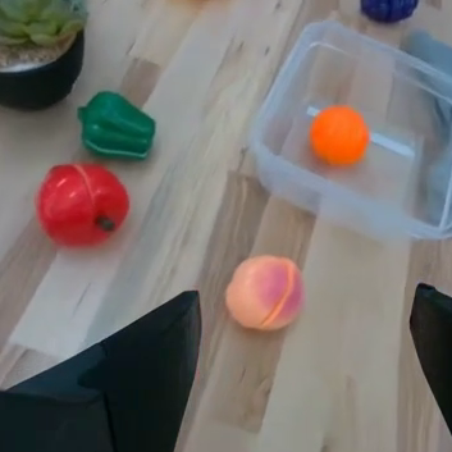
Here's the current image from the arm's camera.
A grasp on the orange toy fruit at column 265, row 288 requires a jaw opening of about 5.2 cm.
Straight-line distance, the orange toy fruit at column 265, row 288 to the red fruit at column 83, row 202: 13.0 cm.
